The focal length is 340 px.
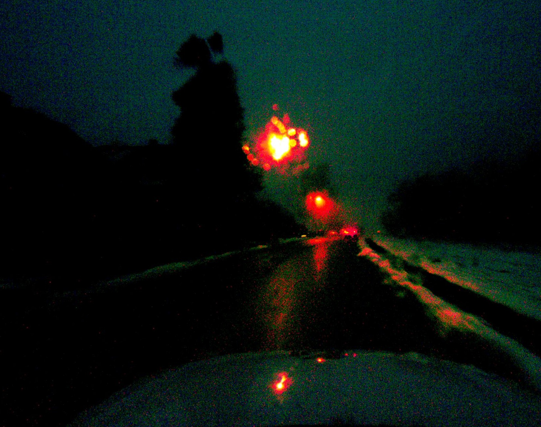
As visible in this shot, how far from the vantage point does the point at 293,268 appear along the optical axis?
1151 centimetres

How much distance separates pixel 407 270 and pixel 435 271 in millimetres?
764

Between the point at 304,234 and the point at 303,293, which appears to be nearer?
the point at 303,293

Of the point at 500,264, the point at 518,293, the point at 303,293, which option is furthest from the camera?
the point at 500,264

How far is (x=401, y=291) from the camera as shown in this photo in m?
6.71

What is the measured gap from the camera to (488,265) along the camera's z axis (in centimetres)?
924

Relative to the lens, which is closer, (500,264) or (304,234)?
(500,264)

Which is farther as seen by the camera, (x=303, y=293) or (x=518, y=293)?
(x=303, y=293)

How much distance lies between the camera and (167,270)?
11.5m

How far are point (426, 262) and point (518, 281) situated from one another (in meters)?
3.95

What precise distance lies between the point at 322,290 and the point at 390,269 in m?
2.73

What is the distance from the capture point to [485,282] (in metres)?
6.42

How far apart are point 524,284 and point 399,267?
3817 millimetres

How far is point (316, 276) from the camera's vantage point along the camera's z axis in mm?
9456

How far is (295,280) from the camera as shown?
9.09 m

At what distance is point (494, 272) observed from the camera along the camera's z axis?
777cm

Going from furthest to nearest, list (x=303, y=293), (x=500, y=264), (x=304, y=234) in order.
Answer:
(x=304, y=234) → (x=500, y=264) → (x=303, y=293)

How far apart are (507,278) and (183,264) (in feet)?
33.9

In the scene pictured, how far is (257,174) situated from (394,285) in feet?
97.7

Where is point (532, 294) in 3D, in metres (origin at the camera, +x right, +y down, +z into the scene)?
(4.36, 1.33, 5.06)

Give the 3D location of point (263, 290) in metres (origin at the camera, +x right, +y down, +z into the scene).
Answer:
(-0.14, 1.73, 7.69)

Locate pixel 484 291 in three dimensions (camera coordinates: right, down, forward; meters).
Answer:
(4.02, 1.45, 5.80)

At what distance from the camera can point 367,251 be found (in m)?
15.9
